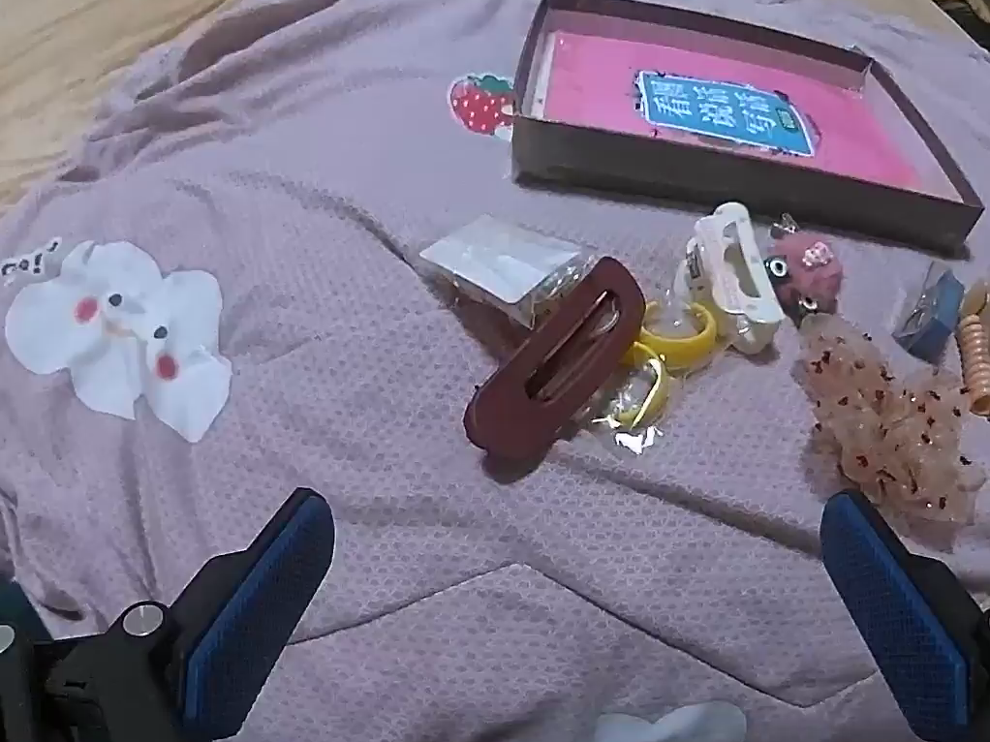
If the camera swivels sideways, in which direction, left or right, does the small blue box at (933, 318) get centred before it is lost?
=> right
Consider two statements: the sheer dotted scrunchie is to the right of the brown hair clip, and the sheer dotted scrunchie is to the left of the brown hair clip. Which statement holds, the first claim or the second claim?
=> the first claim
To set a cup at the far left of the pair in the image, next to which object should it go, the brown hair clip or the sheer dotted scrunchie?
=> the brown hair clip
